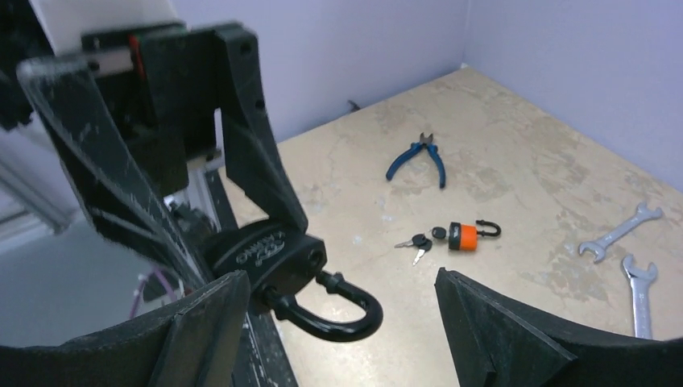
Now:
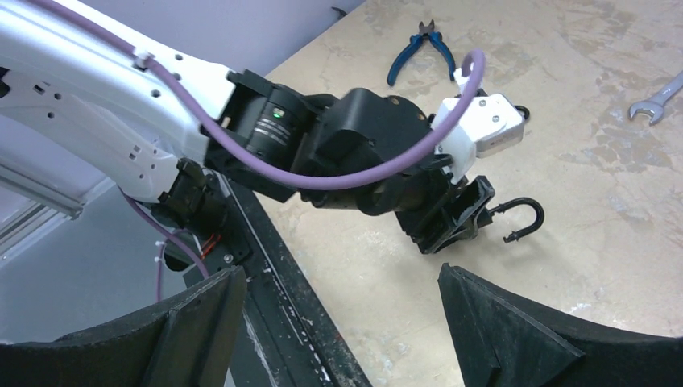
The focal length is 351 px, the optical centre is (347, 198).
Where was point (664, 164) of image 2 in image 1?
[603, 298]
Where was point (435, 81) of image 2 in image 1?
[426, 185]
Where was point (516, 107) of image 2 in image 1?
[491, 224]
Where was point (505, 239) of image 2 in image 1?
hidden
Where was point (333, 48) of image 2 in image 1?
[343, 135]
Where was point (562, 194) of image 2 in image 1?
hidden
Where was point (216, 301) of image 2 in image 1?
on the gripper
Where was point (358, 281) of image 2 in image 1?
[329, 353]
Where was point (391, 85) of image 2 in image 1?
[388, 179]
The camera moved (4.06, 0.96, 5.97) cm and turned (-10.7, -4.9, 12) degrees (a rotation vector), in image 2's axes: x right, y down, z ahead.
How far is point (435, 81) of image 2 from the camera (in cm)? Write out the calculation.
Match in image 1: (426, 185)
Lens distortion: small
Without the rotation = (426, 185) rotated by (10.7, 4.9, -12) degrees = (449, 97)
Shift in y = 97 - 81 = 16 px
Pixels from centre = 97 - 198 = -101 px
Depth = (focal length * move down - pixels from centre * move ahead) / shift = (351 * 0.96 - (-101) * 5.97) / 16 = (336.96 - (-602.97)) / 16 = 939.93 / 16 = 58.7 cm
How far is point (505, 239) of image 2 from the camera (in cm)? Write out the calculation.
Match in image 1: hidden, so can't triangulate
Estimated depth ~ 42.2 cm
